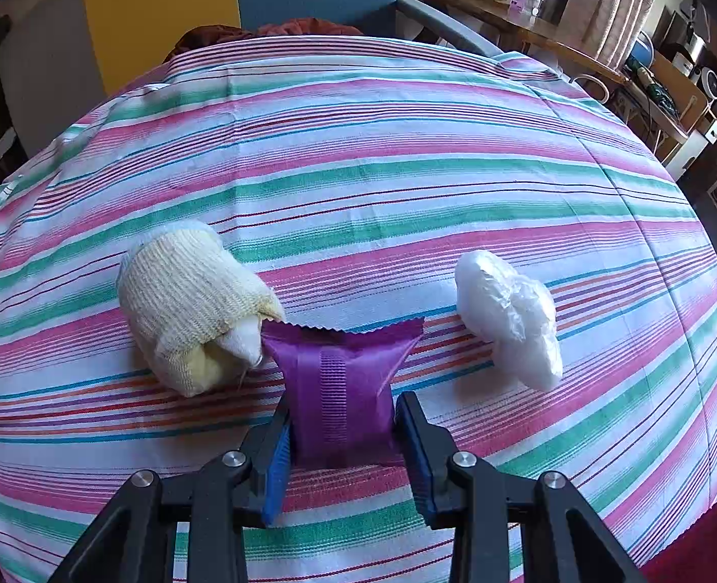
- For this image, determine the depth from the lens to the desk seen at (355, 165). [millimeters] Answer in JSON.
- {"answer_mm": 184}
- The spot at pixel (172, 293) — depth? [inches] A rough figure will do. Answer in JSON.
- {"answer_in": 4}
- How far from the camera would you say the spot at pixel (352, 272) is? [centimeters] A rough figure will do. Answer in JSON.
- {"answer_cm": 15}
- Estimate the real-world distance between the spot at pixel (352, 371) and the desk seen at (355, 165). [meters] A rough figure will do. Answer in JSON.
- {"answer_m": 0.14}
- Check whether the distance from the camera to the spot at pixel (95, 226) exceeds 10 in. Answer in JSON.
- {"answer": false}
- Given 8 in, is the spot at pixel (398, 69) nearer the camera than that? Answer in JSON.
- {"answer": false}
